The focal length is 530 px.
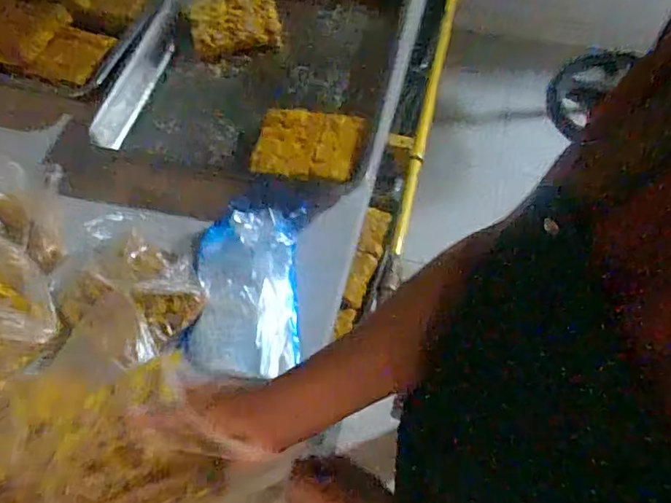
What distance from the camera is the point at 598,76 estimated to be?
1760 millimetres

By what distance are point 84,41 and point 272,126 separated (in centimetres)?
34.9

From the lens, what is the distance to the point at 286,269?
62.7 centimetres

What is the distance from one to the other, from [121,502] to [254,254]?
29.5 centimetres

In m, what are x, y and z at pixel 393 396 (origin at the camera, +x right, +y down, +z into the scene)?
(0.048, 0.120, 0.435)

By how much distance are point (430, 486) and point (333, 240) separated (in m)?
0.326

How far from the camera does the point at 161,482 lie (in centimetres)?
41.3

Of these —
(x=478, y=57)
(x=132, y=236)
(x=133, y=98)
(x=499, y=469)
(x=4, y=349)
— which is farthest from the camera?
(x=478, y=57)

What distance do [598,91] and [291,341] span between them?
161.9 cm

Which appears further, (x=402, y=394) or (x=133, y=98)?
(x=133, y=98)

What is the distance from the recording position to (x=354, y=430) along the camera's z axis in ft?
1.411

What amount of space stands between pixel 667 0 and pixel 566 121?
47.1 cm

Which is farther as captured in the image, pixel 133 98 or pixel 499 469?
pixel 133 98

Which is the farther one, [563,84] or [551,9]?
[563,84]

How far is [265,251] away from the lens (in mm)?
625

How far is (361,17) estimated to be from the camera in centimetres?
87.6

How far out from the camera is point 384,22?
2.938 feet

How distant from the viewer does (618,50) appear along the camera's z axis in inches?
69.58

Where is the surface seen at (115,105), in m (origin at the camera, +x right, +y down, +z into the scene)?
(-0.314, -0.209, 0.754)

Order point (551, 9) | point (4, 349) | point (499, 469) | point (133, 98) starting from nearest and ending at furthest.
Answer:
point (499, 469), point (4, 349), point (133, 98), point (551, 9)

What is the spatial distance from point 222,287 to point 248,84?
1.455 ft

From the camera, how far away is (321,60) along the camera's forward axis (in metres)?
0.909

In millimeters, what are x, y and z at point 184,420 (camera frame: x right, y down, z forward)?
(-122, 136, 425)
